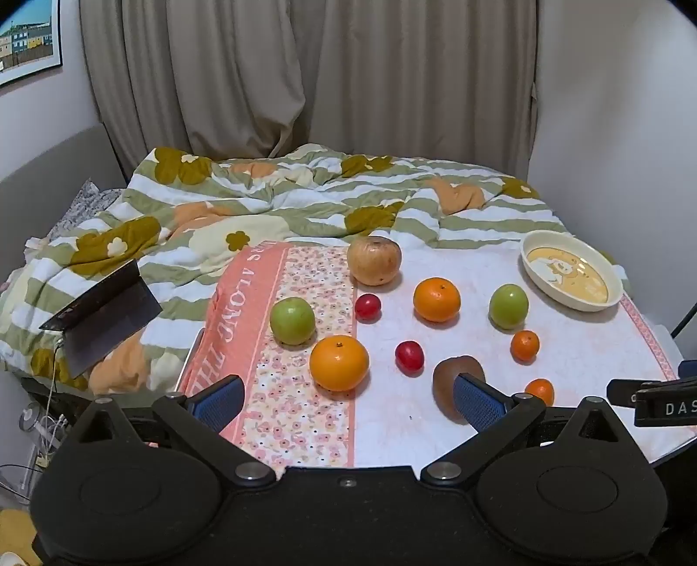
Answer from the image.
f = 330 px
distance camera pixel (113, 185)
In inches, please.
I'd say 48.0in.

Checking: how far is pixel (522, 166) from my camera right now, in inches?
Roughly 52.6in.

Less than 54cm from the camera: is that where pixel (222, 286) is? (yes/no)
Yes

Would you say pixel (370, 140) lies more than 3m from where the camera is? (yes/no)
No

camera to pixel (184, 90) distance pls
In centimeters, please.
Maybe 107.3cm.

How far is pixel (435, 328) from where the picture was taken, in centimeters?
Estimated at 38.3cm.

